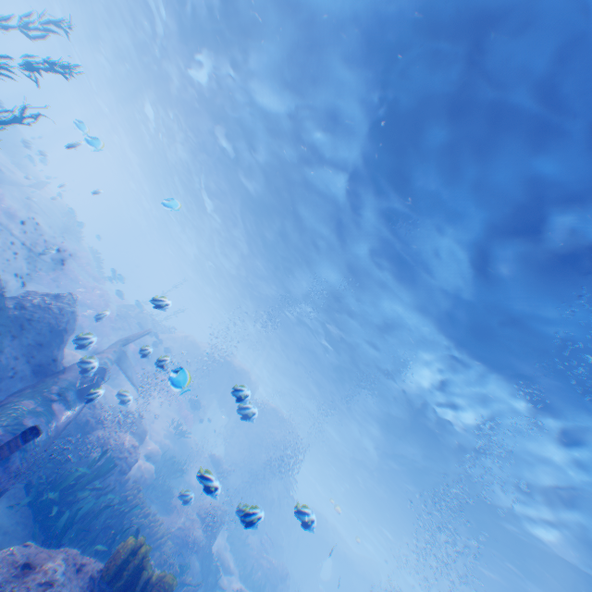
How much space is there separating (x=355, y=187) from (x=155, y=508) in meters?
16.0

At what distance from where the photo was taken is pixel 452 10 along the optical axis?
6.88 meters

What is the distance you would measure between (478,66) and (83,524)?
13.9m

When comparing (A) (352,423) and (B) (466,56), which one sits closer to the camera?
(B) (466,56)

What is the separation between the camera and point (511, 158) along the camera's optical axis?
7402 millimetres

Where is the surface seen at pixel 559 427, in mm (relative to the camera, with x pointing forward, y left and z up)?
(10070, -8953, -4484)

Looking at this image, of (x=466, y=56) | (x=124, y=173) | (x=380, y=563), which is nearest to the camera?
(x=466, y=56)

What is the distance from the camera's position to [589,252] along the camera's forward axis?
7102mm

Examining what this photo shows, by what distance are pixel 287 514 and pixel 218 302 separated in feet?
90.3

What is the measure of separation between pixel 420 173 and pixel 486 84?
270 cm

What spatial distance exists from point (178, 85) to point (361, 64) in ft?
51.8

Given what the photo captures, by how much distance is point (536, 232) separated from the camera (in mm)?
7770

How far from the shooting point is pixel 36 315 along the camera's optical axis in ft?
28.3

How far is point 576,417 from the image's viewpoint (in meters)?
9.40

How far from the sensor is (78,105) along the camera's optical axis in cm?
5553

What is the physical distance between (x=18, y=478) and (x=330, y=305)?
15.0 meters

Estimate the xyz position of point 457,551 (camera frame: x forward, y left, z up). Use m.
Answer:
(21.48, -11.72, -18.56)

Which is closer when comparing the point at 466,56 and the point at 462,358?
the point at 466,56

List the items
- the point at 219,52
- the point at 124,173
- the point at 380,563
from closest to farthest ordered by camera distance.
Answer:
the point at 219,52 → the point at 380,563 → the point at 124,173

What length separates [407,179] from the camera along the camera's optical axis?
32.6ft

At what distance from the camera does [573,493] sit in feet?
36.0

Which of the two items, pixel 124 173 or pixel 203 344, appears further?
pixel 124 173

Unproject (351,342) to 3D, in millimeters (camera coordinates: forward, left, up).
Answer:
(18391, -3477, -2902)
